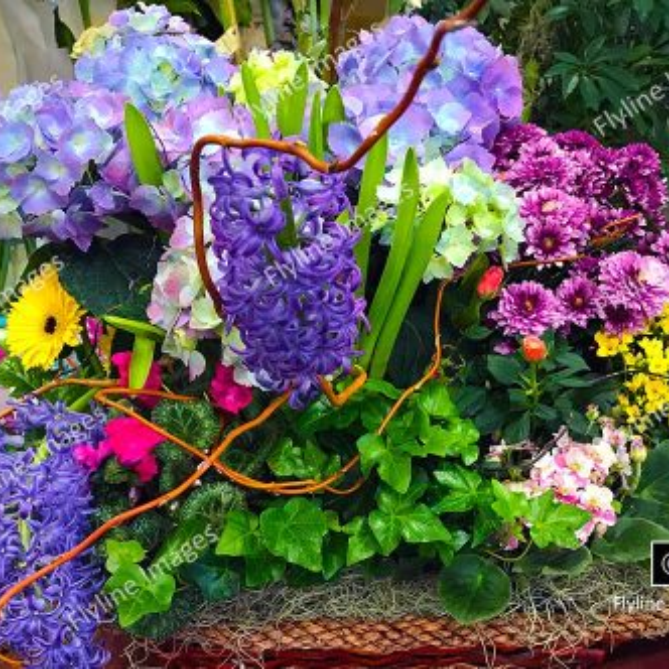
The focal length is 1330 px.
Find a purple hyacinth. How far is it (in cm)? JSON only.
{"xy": [287, 269], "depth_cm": 84.6}
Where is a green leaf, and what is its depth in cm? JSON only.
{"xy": [393, 254], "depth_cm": 98.9}
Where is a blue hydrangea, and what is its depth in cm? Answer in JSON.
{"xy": [440, 99], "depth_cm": 105.1}
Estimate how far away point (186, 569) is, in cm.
96.5
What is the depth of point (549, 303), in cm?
102.6
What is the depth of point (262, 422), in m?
0.991
